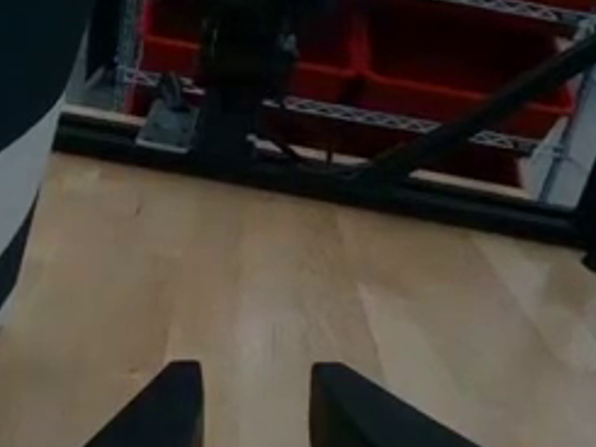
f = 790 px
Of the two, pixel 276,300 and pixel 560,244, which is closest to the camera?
Pixel 276,300.
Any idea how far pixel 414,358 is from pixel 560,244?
36 cm.
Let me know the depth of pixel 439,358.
52 cm.
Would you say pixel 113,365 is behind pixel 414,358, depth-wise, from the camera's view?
No.
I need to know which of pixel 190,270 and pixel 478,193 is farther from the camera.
Pixel 478,193.
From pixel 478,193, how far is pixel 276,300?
39 cm.
